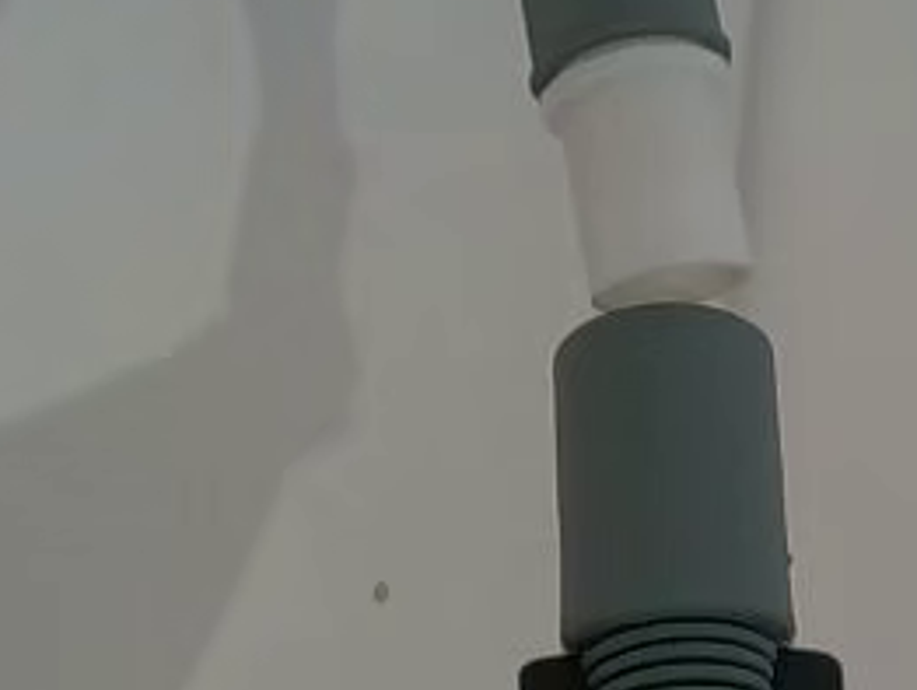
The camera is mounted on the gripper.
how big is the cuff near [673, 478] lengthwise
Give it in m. I make the cuff near [673, 478] about 0.041 m.
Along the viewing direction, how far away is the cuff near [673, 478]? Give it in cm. About 17.0 cm.
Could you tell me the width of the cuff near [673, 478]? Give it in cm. I'd say 2.8 cm.
